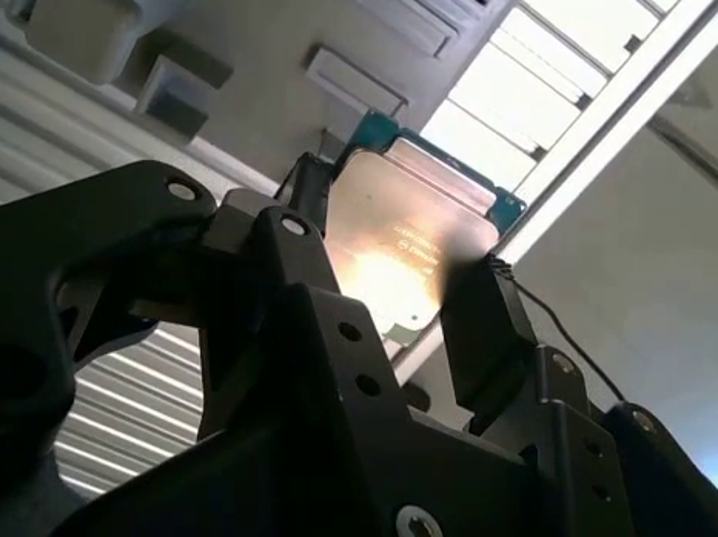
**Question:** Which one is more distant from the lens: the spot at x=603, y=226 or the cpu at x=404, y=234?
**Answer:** The spot at x=603, y=226

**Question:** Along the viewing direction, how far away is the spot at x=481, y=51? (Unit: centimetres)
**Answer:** Approx. 33 centimeters

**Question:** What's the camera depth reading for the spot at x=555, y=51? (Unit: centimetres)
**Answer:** Approx. 34 centimeters

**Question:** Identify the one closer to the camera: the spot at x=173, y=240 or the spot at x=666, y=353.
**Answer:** The spot at x=173, y=240

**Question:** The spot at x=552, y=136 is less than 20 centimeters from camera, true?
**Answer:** No

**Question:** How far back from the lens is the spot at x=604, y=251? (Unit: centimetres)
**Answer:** Approx. 139 centimeters

